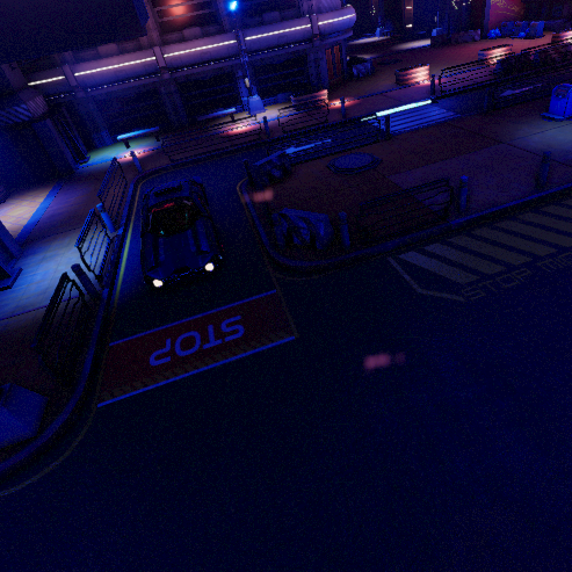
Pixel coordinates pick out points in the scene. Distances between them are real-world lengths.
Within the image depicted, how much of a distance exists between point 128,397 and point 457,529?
6.22 meters

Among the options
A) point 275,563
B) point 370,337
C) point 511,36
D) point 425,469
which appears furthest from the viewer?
point 511,36

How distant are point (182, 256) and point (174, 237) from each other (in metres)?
0.81

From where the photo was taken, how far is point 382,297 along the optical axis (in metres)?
8.51

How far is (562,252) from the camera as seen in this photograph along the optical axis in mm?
8407

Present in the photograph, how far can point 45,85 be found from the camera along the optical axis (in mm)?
21501

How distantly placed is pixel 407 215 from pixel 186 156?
44.0ft

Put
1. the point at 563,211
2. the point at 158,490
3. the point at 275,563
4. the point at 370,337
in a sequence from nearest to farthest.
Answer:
the point at 275,563, the point at 158,490, the point at 370,337, the point at 563,211

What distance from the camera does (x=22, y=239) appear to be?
14774mm

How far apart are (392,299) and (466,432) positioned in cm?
330

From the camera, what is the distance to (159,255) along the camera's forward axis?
9.90m

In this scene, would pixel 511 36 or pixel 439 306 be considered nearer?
pixel 439 306

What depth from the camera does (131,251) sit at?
1277 centimetres

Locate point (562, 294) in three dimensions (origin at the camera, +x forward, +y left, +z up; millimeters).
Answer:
(7444, -5843, -162)

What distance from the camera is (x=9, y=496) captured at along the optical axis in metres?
6.73

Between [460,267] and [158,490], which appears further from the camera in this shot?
[460,267]

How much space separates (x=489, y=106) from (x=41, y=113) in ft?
75.4

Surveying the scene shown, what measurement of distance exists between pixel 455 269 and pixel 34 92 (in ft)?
77.5

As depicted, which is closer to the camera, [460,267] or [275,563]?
[275,563]

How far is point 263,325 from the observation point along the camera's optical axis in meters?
8.63

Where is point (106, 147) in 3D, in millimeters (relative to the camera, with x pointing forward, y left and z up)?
(24196, 11391, 8901)

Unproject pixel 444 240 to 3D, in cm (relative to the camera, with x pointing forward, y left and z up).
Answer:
(971, -433, 124)

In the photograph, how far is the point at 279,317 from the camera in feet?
28.7
